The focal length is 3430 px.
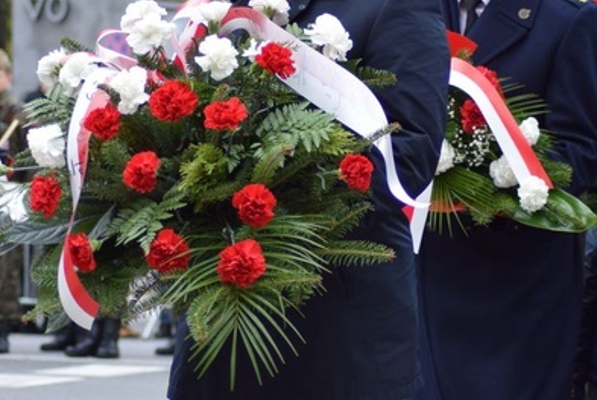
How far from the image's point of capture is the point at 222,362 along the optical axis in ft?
26.1

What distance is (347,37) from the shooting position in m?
7.79

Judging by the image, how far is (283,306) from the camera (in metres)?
7.48

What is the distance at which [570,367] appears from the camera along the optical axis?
418 inches

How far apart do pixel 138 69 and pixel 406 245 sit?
93 cm

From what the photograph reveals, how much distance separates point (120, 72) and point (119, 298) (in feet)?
1.87

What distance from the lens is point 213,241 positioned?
298 inches

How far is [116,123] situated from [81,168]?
13 centimetres

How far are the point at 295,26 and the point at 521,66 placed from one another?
3.01 m

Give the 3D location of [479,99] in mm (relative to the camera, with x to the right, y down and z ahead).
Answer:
(537, -298, 10169)

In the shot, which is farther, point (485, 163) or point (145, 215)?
point (485, 163)

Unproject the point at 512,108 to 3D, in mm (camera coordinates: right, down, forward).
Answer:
(665, -283, 10632)

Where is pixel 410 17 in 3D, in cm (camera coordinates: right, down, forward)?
(27, -43, 816)

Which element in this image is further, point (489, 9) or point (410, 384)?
point (489, 9)

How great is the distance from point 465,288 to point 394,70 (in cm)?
264

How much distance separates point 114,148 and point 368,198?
2.18 ft

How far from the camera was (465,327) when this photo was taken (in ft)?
34.9

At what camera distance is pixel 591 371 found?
1240 centimetres

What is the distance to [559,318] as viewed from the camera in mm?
10572

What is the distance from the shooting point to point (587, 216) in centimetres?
1034

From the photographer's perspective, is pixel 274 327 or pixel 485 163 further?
pixel 485 163
